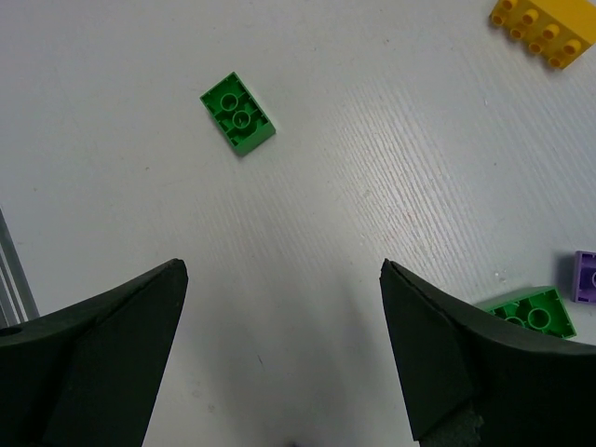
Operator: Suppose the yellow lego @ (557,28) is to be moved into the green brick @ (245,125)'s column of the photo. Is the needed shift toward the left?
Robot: yes
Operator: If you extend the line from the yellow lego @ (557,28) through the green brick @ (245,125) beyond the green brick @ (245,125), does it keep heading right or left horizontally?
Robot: left
